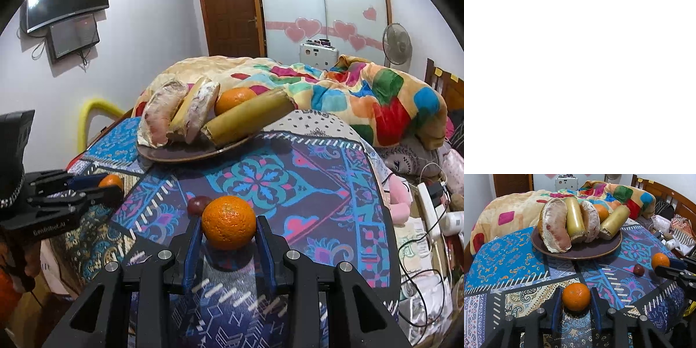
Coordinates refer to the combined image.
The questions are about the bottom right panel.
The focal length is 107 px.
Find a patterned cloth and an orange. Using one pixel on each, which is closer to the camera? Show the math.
Patterned cloth: pixel (510, 263), depth ≈ 17.7 cm
Orange: pixel (576, 297), depth ≈ 10.6 cm
Comparison: 10.6 < 17.7
Answer: orange
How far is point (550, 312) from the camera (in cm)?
7.8
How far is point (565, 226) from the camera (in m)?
0.194
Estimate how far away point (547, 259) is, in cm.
18.4
